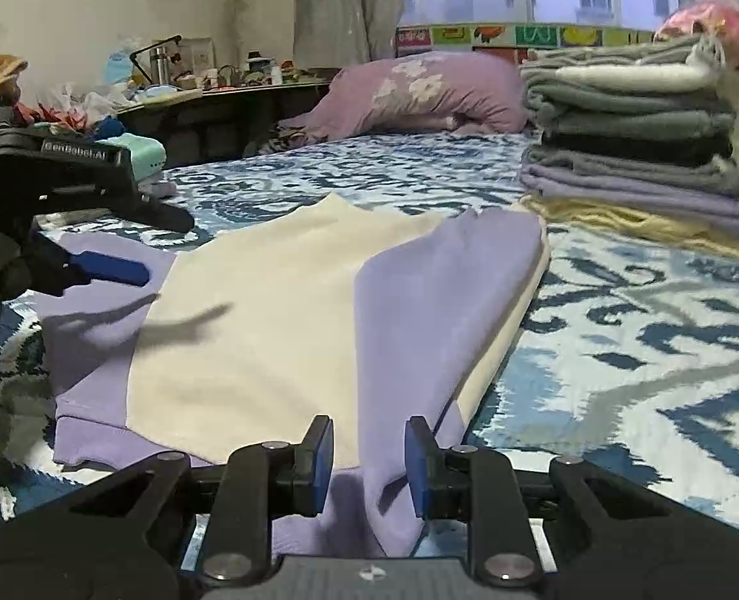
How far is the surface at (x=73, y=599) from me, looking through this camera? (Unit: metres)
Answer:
Roughly 0.042 metres from the viewpoint.
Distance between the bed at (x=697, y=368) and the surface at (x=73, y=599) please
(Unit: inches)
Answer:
Around 11.1 inches, point to point.
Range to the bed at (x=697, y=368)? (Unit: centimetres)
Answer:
I'd say 22.0 centimetres.
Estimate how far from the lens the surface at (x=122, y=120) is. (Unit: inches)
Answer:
57.1 inches or so.
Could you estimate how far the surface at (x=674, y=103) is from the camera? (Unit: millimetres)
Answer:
Depth: 390 millimetres.
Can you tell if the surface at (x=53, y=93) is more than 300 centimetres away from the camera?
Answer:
No.
